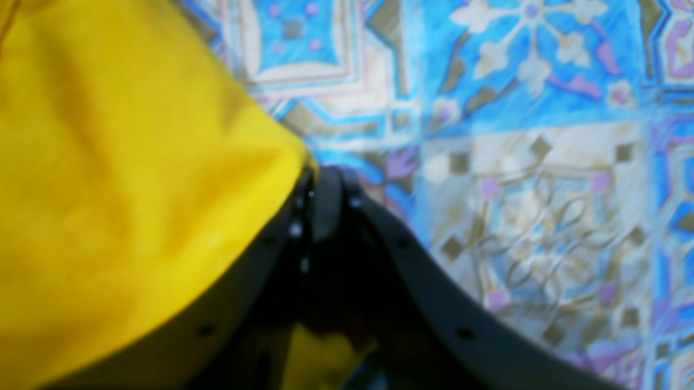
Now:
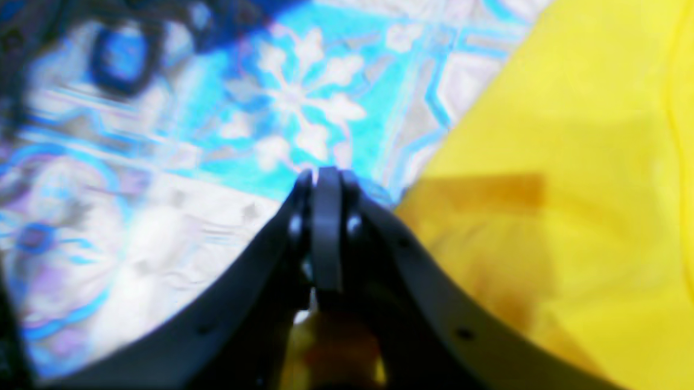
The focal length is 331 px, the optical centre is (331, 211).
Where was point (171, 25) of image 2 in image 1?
out of view
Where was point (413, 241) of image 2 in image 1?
on the gripper
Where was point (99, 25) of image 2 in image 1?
out of view
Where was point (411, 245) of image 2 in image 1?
on the gripper
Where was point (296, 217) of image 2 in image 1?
on the gripper
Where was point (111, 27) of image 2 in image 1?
out of view
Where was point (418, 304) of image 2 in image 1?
on the gripper
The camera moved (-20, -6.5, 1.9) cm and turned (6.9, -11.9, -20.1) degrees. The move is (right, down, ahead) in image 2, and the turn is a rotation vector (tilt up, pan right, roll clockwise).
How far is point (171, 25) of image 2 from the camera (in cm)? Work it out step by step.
In image 1: out of view, so can't triangulate
Estimated depth ≈ 14.8 cm
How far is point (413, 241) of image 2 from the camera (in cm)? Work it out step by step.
In image 1: it moves with the camera, so can't triangulate
Estimated depth ≈ 8.3 cm
